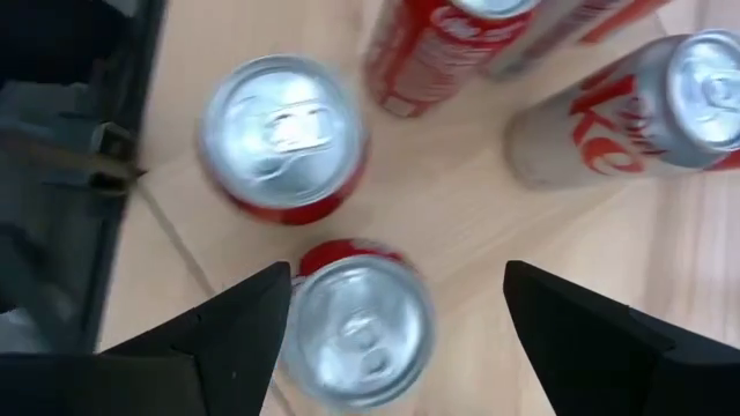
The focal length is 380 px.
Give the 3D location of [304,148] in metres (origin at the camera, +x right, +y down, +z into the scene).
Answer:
(-0.022, -0.021, 0.130)

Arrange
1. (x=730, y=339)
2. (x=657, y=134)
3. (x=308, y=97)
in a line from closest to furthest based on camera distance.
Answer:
(x=308, y=97) → (x=657, y=134) → (x=730, y=339)

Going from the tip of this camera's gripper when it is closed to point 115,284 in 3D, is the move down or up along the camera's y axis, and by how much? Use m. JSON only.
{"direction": "down", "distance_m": 0.034}

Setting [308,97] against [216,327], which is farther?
[308,97]

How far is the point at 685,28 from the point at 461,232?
0.32 meters

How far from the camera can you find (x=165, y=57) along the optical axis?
0.28m

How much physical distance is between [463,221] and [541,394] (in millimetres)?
174

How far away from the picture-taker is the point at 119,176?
24.9 cm

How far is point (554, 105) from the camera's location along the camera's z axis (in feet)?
0.74

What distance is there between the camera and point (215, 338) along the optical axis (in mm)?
64

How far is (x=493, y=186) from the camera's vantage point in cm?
27.0

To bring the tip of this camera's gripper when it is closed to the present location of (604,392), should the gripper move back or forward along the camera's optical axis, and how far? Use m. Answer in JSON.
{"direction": "back", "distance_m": 0.041}

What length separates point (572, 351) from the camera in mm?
76

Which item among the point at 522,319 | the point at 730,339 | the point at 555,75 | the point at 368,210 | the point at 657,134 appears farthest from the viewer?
the point at 730,339

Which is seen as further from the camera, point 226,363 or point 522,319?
point 522,319

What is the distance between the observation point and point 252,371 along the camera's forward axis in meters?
0.08

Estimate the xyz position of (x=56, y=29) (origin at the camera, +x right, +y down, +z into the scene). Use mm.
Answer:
(-216, -126, 258)

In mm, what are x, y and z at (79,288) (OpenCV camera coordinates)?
(-201, 54, 259)

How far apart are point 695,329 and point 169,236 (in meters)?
0.46

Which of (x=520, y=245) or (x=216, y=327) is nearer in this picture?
(x=216, y=327)

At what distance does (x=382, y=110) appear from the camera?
0.853 feet

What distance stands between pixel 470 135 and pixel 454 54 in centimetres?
10.9

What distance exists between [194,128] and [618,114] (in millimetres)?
268

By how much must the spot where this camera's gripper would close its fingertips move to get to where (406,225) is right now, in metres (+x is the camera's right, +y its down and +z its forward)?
(0.016, -0.008, 0.150)

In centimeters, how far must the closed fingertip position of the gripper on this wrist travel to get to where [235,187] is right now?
6.3

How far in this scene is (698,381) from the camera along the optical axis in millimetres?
51

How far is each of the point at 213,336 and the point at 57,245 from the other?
0.890ft
